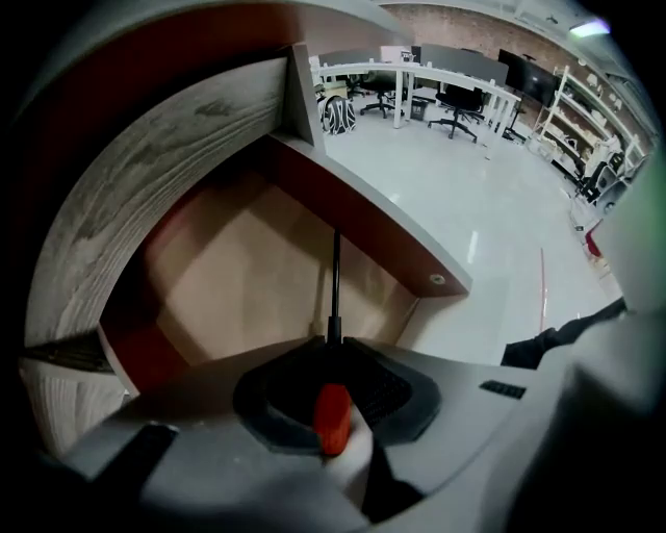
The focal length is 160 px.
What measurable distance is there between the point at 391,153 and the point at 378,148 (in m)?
0.145

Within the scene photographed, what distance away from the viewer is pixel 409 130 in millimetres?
1432

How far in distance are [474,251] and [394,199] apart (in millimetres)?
555

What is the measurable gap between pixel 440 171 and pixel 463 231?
0.629 metres

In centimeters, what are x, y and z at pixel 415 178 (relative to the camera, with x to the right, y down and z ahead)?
(59.5, -61.5, 98.2)

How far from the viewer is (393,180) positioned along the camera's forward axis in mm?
983

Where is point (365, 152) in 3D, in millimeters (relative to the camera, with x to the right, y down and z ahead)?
(278, -968, 1189)

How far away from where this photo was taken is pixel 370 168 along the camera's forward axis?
3.494 ft

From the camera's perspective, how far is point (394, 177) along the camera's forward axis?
99.8 cm

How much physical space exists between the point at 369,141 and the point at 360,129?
373 mm

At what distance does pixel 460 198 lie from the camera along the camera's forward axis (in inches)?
34.10

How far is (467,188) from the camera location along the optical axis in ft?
2.969

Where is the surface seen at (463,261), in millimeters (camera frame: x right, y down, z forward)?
(675, -5, 678)

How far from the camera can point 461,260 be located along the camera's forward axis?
26.84 inches

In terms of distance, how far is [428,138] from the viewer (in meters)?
1.317

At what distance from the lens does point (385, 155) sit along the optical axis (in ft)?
3.754
